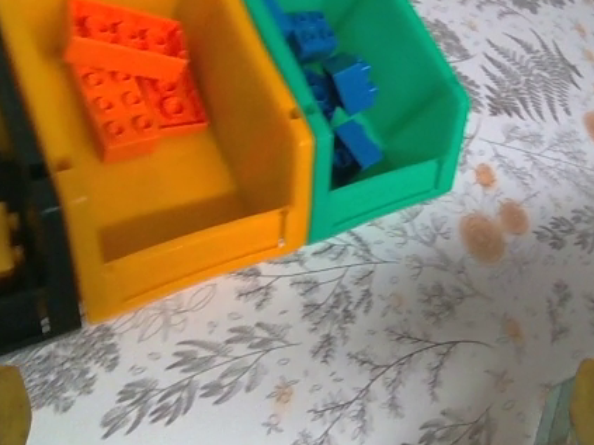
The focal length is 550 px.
Q: If this image were shown on a transparent display and viewed from its back, is the blue lego at x=347, y=70 to the right or left of the red-orange lego at x=113, y=38? Return JSON.
A: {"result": "left"}
Q: Were the wrist camera rolled upside down about its lens axis, would the blue lego at x=347, y=70 show up to the right or left of the red-orange lego at x=113, y=38? Return JSON.
A: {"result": "left"}
